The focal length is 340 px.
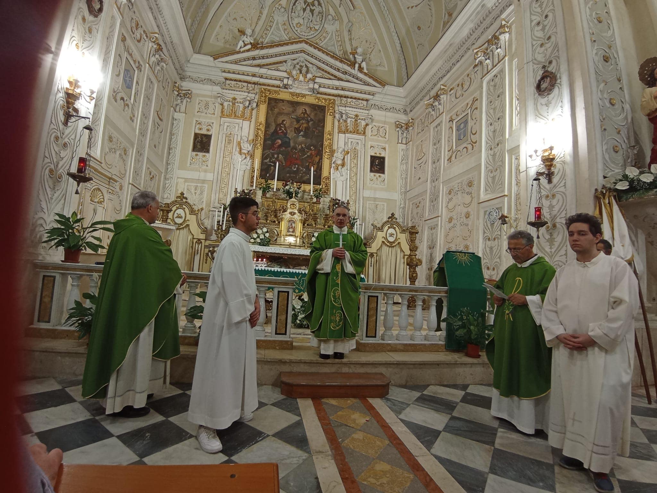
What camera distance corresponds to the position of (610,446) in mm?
2078

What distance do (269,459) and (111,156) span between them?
21.0ft

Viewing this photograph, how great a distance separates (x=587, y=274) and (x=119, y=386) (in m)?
3.39

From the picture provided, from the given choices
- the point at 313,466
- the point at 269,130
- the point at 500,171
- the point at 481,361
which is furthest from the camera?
the point at 269,130

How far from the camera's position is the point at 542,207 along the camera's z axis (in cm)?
509

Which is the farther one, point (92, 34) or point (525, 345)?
point (92, 34)

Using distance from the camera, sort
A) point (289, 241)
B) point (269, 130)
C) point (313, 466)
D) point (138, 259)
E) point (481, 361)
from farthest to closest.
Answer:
point (269, 130) → point (289, 241) → point (481, 361) → point (138, 259) → point (313, 466)

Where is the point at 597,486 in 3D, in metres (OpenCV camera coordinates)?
(1.60, 1.43, 2.04)

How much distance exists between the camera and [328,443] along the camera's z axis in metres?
2.29

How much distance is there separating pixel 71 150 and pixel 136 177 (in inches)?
130

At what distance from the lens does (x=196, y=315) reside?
10.9 feet

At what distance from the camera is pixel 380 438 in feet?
7.89

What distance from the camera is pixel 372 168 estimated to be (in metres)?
11.0

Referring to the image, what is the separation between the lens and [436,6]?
9.20 meters

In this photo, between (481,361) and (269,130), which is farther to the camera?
(269,130)

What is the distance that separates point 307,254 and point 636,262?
525 cm

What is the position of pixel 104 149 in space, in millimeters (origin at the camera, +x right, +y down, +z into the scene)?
(-3947, -1706, 6059)

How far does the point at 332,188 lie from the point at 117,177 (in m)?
5.79

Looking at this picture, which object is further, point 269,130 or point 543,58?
point 269,130

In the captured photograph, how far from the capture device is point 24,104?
0.77ft

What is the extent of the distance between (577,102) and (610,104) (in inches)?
17.6

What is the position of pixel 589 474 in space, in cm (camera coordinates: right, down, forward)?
(167, 145, 219)

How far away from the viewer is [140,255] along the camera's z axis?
261cm
